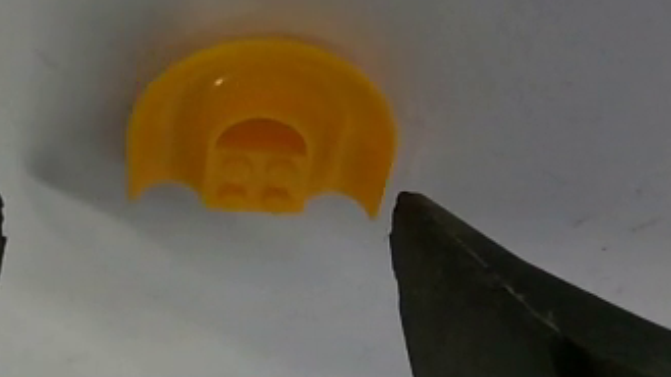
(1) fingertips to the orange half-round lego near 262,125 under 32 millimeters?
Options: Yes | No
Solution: Yes
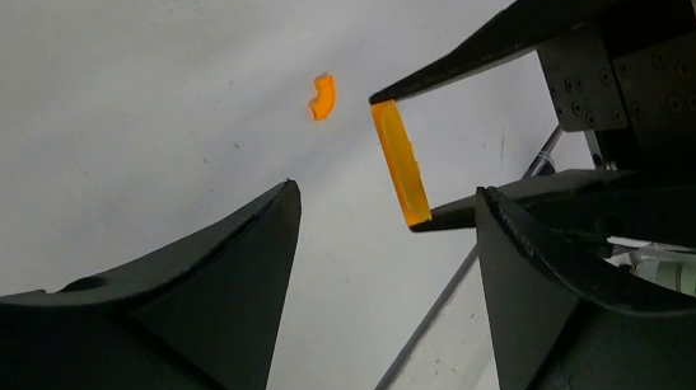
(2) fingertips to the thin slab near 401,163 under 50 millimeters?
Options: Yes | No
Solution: Yes
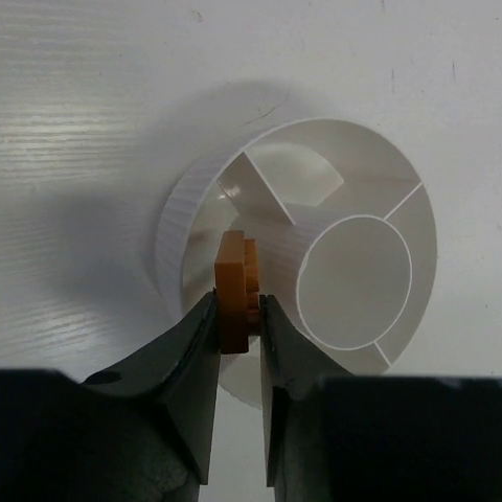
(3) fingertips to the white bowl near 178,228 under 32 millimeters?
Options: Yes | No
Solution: No
